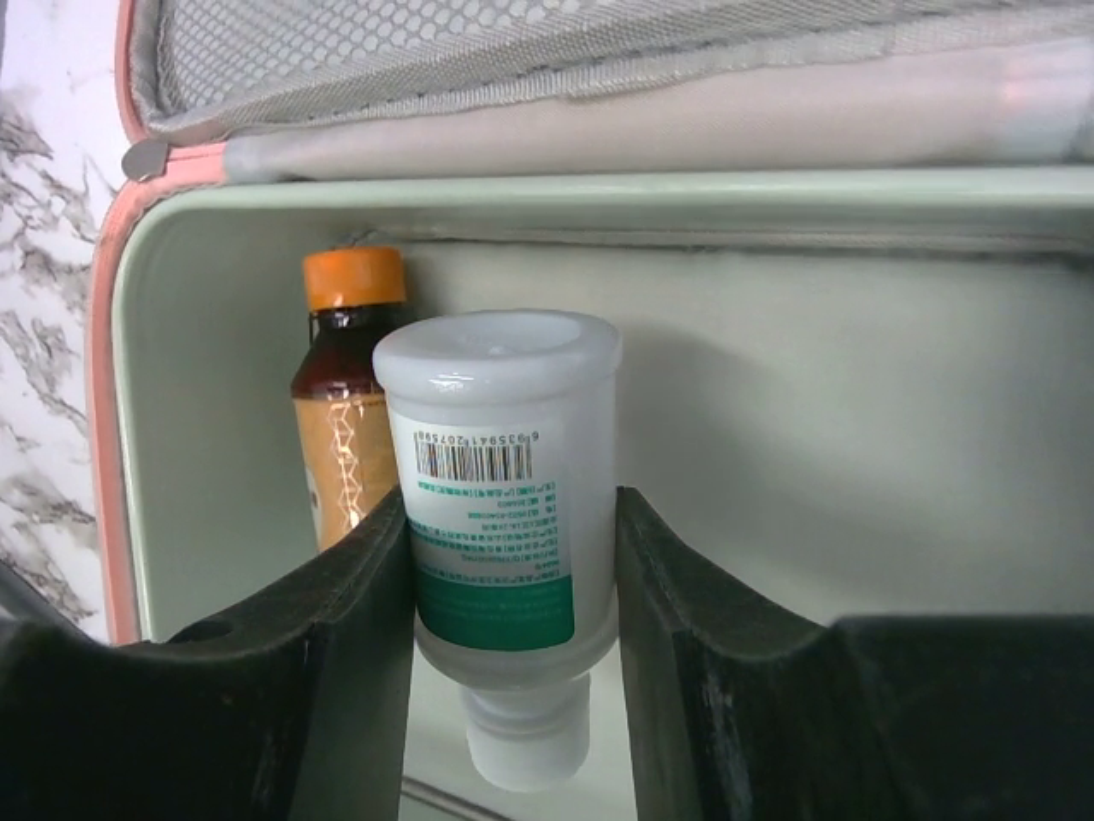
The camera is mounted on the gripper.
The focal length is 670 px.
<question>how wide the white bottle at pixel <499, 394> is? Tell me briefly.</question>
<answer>I'd put it at 1.5 inches.</answer>
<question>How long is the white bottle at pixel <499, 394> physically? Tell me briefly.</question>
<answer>Around 3.9 inches long.</answer>
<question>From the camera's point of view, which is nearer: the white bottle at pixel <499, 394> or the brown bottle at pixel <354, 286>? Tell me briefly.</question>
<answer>The white bottle, by the look of it.</answer>
